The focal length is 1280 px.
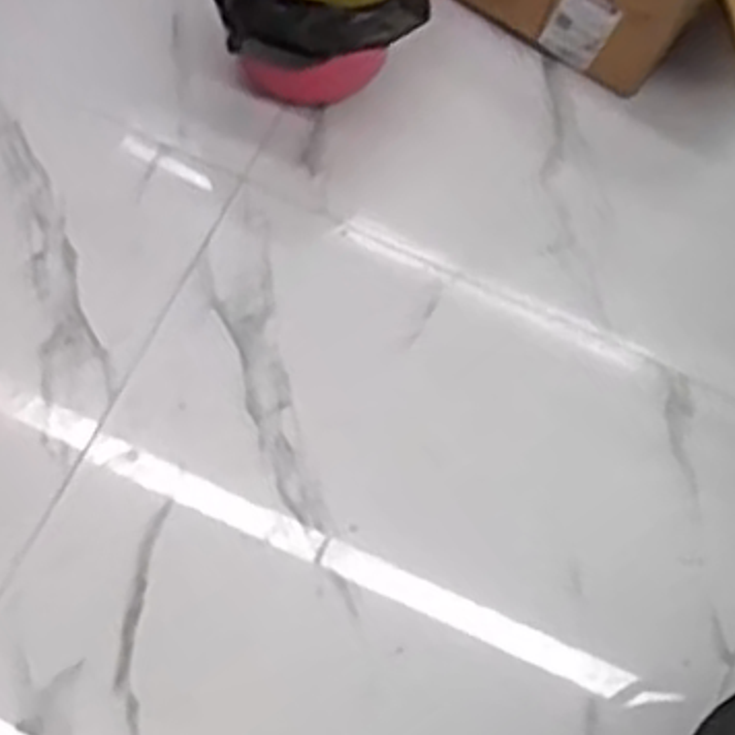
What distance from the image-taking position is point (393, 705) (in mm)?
1390

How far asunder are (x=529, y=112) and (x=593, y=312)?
28.7 centimetres

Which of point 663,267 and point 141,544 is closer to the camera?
point 141,544

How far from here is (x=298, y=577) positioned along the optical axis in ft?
4.738

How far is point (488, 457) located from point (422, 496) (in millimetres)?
95

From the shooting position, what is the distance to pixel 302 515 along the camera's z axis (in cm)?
147.9

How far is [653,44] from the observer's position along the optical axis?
1708 mm

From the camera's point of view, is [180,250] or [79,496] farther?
[180,250]

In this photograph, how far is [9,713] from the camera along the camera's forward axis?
52.82 inches

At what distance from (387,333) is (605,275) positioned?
28.5cm

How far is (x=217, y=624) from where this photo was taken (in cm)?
141.4

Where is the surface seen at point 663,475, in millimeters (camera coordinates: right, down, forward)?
(343, 130, 1543)

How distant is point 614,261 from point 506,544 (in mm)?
400

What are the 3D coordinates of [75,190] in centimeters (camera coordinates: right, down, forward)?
(-37.1, -22.3, 163.3)

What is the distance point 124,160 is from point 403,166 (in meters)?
0.353

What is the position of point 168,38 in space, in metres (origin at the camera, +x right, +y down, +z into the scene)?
(-0.261, -0.423, 1.708)

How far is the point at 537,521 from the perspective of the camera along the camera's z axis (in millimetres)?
1508

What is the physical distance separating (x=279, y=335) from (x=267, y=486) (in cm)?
19.5

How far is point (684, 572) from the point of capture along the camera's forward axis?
1487 millimetres

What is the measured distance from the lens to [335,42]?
1533mm
